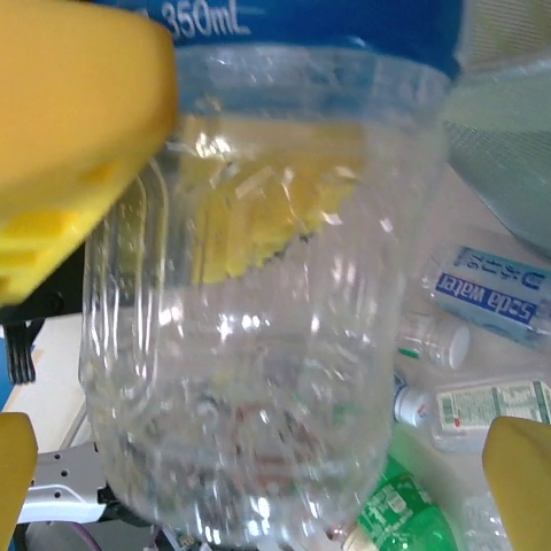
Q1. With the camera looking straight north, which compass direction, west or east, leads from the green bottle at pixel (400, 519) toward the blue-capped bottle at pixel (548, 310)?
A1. east

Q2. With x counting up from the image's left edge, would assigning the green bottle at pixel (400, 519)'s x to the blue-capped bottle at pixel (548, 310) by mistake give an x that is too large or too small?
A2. too small

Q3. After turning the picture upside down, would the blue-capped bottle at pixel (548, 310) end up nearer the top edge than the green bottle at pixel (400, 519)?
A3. no

